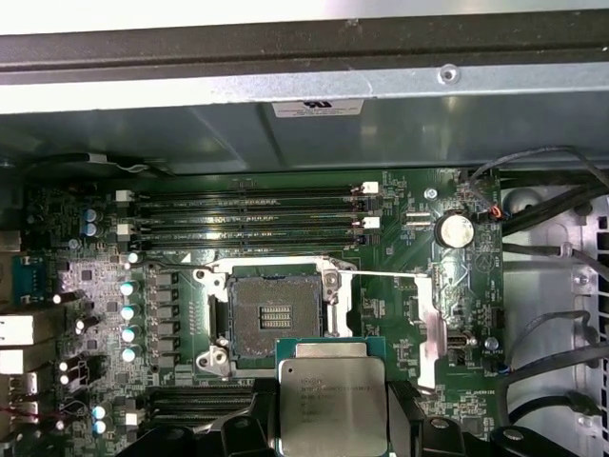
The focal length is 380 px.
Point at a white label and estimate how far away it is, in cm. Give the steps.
Position in the image: (314, 109)
Endpoints: (274, 110), (362, 107)
Size in the image = √((362 - 274)² + (110 - 107)²) = 88 px
Actual size ≈ 3.0 cm
Depth = focal length × actual size / size in the image = 380 × 3.0 / 88 = 13.0 cm
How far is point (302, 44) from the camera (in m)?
0.09
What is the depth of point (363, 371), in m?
0.15
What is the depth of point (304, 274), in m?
0.23
